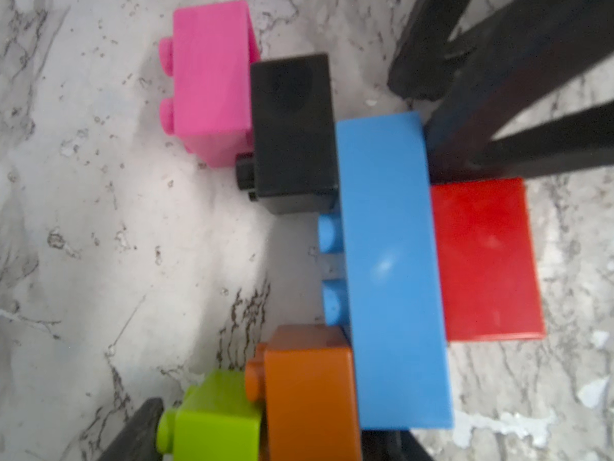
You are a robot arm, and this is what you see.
**Is the blue brick located at 383,223 to the gripper's left or to its right?
A. left
B. right**
B

**What direction, left or right, puts the gripper in line with the lime-green brick located at 210,432?
A. left
B. right**
A

**How far is the blue brick located at 383,223 displaced vertically from the end effector's aim, in the end effector frame?
A. 5 cm down
B. 5 cm up**
B

**What is the distance between the camera and the lime-green brick located at 210,432?
A. 12 cm
B. 8 cm**
B

